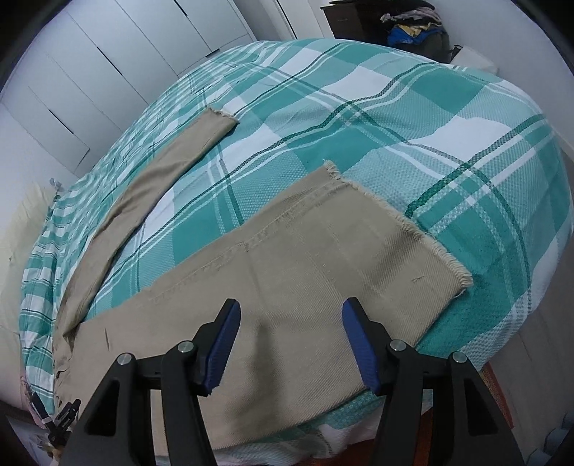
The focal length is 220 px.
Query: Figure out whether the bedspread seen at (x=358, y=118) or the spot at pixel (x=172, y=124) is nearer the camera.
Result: the bedspread seen at (x=358, y=118)
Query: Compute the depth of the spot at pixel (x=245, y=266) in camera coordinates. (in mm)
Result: 165 millimetres
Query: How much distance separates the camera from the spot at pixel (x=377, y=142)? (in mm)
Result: 177 millimetres
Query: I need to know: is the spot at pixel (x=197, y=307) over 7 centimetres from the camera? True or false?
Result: true
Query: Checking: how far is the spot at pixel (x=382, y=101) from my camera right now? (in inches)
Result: 7.7 inches
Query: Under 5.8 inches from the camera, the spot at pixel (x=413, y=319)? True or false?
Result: true
